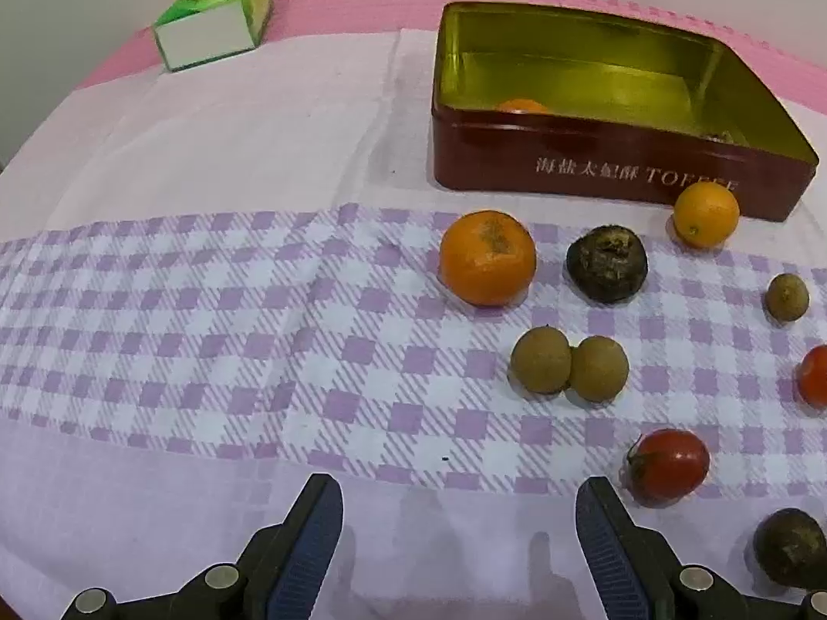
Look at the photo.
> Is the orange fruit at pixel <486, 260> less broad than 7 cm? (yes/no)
Yes.
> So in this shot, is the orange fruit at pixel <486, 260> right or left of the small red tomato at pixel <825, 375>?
left
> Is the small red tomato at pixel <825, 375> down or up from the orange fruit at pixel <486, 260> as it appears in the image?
down
